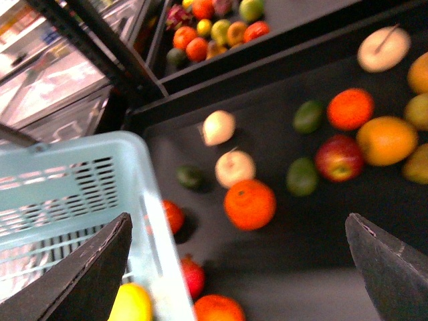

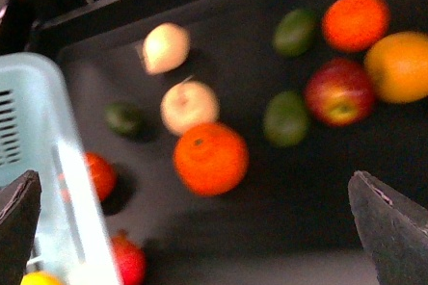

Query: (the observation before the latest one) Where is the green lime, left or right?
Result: right
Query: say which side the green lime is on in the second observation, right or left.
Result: right
